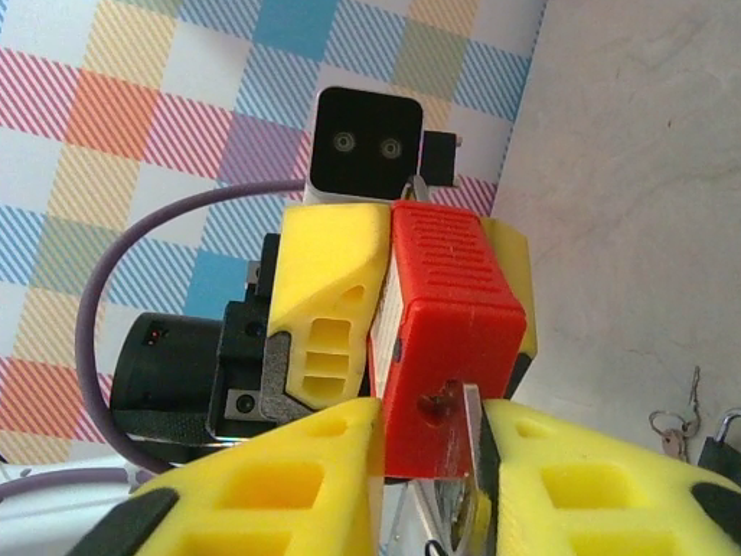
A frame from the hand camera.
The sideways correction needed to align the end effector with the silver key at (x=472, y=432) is 0.6cm right.
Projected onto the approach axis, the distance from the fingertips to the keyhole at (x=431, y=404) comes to 0.6cm.
